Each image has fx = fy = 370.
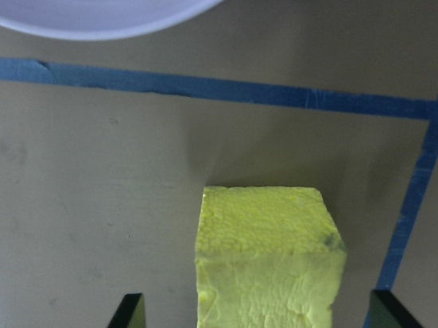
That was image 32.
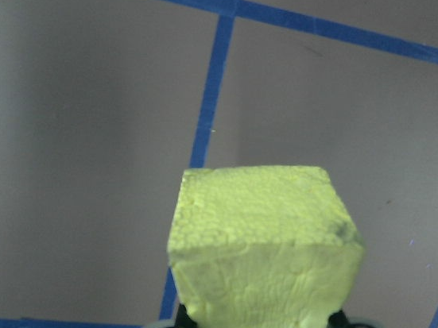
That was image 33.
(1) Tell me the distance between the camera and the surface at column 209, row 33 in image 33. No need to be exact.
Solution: About 22 cm
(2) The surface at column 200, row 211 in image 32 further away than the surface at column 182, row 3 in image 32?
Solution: Yes
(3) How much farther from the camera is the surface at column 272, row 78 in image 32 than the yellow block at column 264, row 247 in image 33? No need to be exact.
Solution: 6 cm
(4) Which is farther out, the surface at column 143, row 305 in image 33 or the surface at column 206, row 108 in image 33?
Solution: The surface at column 143, row 305 in image 33
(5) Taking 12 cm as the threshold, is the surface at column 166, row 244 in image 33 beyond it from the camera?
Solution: Yes
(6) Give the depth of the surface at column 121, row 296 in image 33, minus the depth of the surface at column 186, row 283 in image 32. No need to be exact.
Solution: 6 cm
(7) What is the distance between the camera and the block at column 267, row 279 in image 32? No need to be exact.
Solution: About 14 cm
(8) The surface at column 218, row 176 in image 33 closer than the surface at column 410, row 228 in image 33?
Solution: Yes
